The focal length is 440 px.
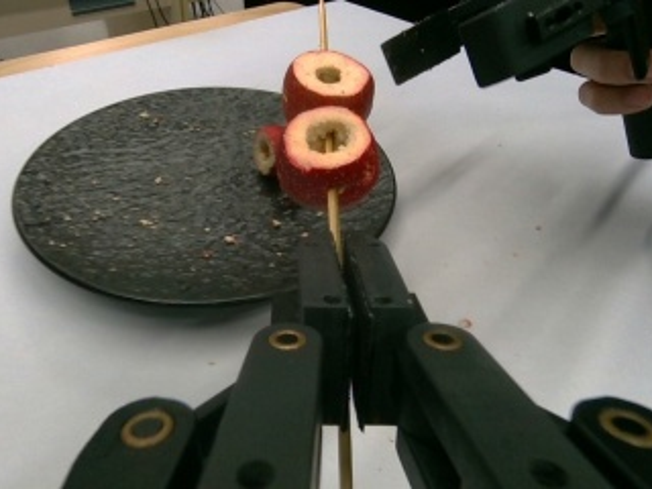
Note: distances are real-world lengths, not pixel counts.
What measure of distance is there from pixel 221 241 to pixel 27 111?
0.220 m

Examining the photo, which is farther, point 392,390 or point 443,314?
point 443,314

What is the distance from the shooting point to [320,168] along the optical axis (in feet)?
0.332

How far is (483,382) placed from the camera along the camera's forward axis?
0.201ft

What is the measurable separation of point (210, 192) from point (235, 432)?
0.216 meters

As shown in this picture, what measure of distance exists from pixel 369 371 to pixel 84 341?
154 millimetres

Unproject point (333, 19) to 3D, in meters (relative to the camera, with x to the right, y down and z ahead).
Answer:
(0.008, -0.286, 0.559)

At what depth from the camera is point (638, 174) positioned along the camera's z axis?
13.22 inches

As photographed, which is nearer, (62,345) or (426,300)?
(62,345)

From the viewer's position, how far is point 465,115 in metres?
0.382

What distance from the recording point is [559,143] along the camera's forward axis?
1.178 feet

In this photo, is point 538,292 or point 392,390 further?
point 538,292

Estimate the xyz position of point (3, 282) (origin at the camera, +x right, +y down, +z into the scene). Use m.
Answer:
(-0.156, 0.018, 0.201)

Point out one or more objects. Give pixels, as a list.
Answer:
- bamboo skewer [333, 208]

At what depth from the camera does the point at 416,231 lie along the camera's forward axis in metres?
0.262

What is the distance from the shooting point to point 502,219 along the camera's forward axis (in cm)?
27.9

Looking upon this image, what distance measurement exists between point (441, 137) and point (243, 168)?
16.4 centimetres

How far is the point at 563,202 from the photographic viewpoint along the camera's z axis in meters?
0.299
